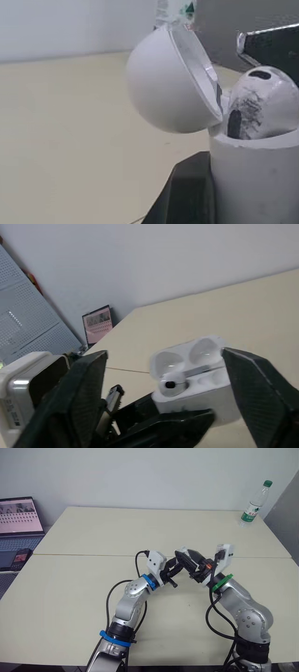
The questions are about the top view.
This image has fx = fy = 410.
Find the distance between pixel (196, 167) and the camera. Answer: 80 mm
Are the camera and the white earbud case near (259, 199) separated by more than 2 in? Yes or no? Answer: Yes
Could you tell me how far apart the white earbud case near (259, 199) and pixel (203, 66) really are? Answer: 27 mm
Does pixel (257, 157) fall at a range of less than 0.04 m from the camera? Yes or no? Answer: No
